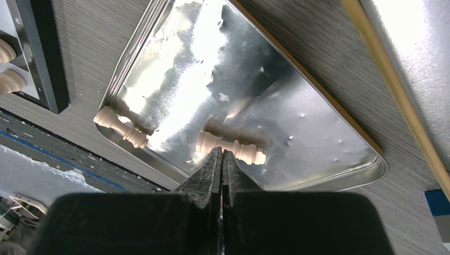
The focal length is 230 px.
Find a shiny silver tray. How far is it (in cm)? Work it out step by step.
Pixel: (207, 76)
Opposite edges: (126, 47), (366, 183)
Size in the image = sqrt((366 - 126)^2 + (183 - 47)^2) = 276 px
Actual size: about 19.9 cm
Depth = focal length * actual size / size in the image = 230 * 19.9 / 276 = 16.6 cm
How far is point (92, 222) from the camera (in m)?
0.03
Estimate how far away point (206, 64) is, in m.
0.14
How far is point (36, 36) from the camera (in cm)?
15.0
